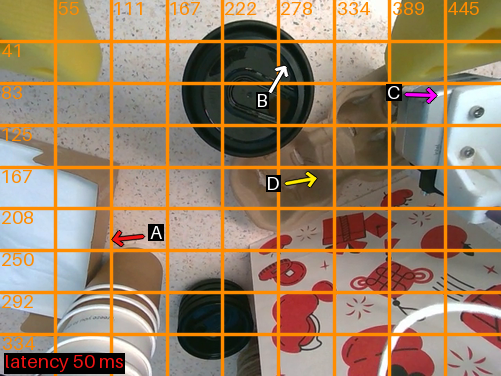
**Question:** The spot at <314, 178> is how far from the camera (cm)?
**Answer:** about 34cm

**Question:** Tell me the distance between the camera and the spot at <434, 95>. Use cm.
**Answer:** about 14cm

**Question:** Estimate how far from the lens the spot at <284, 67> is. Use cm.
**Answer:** about 19cm

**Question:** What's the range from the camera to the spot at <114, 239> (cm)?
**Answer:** about 37cm

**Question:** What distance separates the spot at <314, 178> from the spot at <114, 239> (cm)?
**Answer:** about 25cm

